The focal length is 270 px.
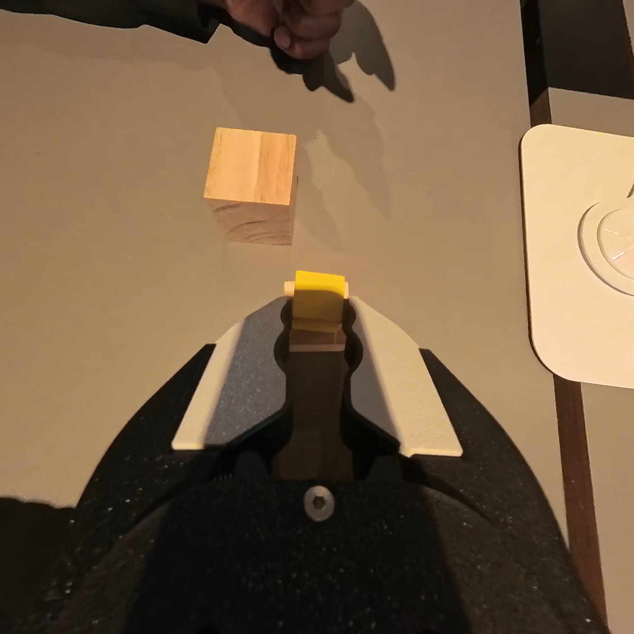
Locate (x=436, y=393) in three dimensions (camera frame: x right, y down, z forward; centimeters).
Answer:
(3.4, 2.2, 7.5)

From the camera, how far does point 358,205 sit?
0.217 m

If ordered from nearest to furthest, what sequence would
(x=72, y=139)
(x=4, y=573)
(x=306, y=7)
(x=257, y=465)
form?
(x=257, y=465) → (x=4, y=573) → (x=306, y=7) → (x=72, y=139)

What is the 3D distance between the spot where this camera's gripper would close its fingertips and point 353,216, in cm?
10.5

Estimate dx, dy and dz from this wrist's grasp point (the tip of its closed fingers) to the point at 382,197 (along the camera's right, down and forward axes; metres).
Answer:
(0.055, -0.088, 0.077)

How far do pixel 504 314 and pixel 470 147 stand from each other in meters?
0.152

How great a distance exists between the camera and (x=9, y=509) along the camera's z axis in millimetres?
159

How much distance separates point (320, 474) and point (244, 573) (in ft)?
0.480

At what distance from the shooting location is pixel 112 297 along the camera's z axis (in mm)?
190

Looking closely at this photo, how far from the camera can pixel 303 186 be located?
8.59 inches

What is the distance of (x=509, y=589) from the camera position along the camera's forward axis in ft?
0.129

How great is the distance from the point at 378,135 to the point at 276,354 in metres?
0.233

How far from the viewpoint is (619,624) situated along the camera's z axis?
0.534 feet

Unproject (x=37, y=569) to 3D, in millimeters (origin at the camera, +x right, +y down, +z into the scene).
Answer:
(-160, 145, 153)

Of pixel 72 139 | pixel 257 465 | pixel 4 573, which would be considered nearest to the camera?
pixel 257 465

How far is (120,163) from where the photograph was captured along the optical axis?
0.213 meters

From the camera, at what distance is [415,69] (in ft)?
0.825

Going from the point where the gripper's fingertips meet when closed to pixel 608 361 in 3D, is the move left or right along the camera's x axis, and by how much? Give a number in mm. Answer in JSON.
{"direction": "right", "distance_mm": 214}

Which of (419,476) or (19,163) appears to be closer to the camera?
(419,476)

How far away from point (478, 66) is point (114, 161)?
1.120ft

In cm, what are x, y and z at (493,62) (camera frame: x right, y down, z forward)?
(17.2, -24.7, 25.9)

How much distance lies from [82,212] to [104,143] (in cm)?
6.3

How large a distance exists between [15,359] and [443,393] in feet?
0.844

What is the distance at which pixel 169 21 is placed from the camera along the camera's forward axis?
23.9 centimetres

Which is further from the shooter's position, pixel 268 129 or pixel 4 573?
pixel 268 129

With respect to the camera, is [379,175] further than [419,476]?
Yes

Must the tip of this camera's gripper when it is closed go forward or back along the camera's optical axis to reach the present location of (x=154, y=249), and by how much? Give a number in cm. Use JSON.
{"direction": "forward", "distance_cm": 5.6}
